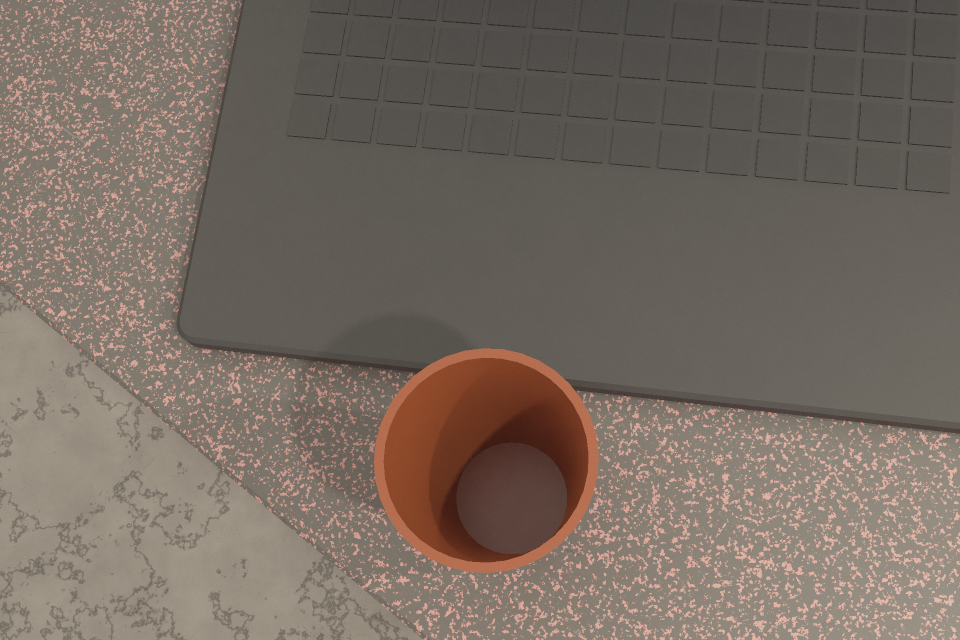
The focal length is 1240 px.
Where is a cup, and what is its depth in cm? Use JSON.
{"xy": [486, 460], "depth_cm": 47.6}
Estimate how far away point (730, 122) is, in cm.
49.2
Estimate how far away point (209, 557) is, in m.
1.21
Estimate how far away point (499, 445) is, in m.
0.48
